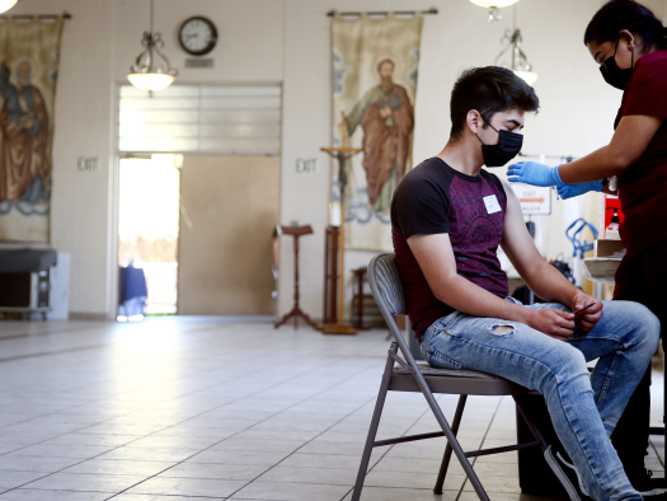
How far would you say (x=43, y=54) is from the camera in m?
9.93

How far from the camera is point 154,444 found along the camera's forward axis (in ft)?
9.86

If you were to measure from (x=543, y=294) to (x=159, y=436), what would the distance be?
166cm

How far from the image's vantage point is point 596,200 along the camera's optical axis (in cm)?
826

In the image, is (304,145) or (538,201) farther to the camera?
(304,145)

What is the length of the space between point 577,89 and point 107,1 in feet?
18.1

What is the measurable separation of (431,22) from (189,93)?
294 centimetres

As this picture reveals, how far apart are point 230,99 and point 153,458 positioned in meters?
7.43

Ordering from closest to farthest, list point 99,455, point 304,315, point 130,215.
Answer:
point 99,455 → point 304,315 → point 130,215

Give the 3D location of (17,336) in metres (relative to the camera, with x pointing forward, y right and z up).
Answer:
(7.52, -2.87, -0.78)

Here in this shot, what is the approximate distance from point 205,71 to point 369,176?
7.53 ft

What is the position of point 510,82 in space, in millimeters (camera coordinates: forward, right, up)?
(2082, 444, 423)

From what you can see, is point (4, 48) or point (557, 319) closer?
point (557, 319)

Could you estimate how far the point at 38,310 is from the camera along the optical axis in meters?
9.57

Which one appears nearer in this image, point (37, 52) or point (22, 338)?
point (22, 338)

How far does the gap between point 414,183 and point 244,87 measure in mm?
7966

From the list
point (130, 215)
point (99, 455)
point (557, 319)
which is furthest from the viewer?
point (130, 215)

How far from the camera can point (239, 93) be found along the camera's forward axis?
9.74 metres

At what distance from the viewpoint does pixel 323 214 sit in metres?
9.55

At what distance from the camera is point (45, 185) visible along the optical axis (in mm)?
9919

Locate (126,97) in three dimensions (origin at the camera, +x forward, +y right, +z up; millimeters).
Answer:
(9928, -2477, 1831)

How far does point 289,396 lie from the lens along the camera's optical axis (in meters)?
4.25

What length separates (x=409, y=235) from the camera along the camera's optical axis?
6.74 feet
